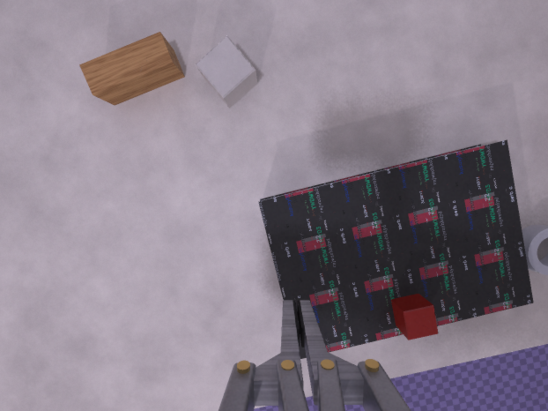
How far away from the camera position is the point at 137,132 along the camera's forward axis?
0.962 ft

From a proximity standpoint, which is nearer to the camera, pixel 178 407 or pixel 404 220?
pixel 404 220

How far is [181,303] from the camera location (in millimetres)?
310

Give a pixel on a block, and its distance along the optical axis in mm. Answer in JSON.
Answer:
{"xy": [414, 317], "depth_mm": 250}

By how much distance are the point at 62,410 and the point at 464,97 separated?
0.559m

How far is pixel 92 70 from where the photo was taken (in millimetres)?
253

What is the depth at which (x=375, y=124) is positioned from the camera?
0.967ft

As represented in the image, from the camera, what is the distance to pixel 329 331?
0.279m

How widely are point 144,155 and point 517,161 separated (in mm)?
393

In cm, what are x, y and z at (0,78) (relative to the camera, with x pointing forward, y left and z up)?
(28.7, 27.7, 12.8)

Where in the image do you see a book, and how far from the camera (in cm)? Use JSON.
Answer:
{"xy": [402, 243], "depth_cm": 27.2}

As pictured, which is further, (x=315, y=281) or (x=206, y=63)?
(x=315, y=281)

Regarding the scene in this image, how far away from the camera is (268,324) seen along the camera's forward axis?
31.4 cm

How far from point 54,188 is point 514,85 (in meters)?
0.491

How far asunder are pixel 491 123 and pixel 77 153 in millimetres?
433

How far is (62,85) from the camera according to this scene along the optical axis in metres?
0.288

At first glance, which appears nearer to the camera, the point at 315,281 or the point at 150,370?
the point at 315,281

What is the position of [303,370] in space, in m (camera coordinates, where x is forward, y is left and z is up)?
(0.319, -0.034, -0.188)

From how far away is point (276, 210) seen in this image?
26.8 centimetres
